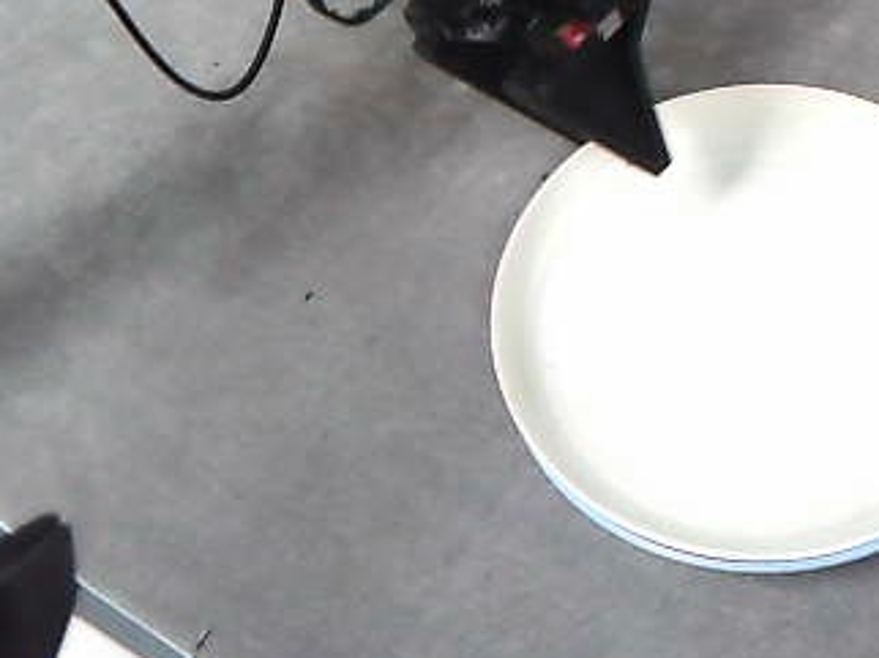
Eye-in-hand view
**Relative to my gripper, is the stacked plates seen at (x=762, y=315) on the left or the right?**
right

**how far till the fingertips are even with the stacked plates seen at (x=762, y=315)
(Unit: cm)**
approx. 34.6 centimetres

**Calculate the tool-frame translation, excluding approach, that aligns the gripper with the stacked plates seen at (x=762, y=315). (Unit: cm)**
9.5 centimetres right; 12.8 centimetres down

